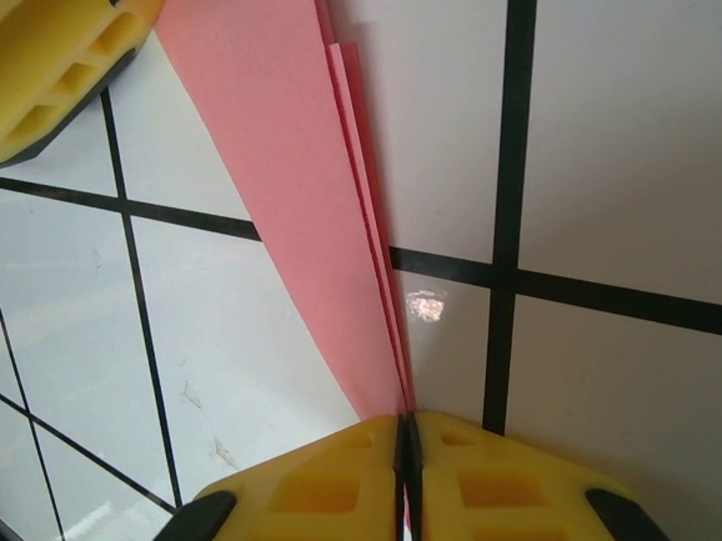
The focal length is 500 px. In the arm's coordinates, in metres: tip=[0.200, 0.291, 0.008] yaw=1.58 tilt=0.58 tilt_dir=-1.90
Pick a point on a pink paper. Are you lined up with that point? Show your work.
Pink paper: pixel (240, 34)
Spot straight below the gripper: (414, 435)
Gap right in the image ≈ -0.032 m
Gap up in the image ≈ 0.073 m
Image right, in the arm's axes = (cos(yaw), sin(yaw)) = (cos(1.58), sin(1.58)) = (-0.009, 1.000)
Image up, in the arm's axes = (-sin(yaw), cos(yaw)) = (-1.000, -0.009)
Move = gap right × image right + gap up × image up = -0.032 × (-0.009, 1.000) + 0.073 × (-1.000, -0.009) = (-0.073, -0.033) m
Target = tip + move = (0.200, 0.291) + (-0.073, -0.033) = (0.127, 0.258) m
Length of the move = √((-0.073)² + (-0.033)²) = 0.080 m
Lined up (within 0.02 m)? 0.080 ≥ 0.02, so no
